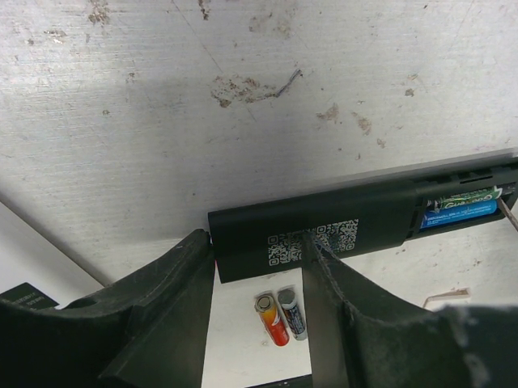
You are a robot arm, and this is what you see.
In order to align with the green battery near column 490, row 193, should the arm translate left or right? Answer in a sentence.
To reach the green battery near column 490, row 193, the hand has to go right.
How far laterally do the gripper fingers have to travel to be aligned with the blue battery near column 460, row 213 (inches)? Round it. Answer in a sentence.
The arm's lateral step to align the jaws with the blue battery near column 460, row 213 is 4 inches right.
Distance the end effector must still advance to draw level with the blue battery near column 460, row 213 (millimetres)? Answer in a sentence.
The axial distance from the jaws to the blue battery near column 460, row 213 is 20 millimetres.
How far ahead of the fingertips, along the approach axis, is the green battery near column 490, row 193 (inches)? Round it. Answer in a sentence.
In the pointing direction, the distance still to close between the jaws and the green battery near column 490, row 193 is 1 inch.
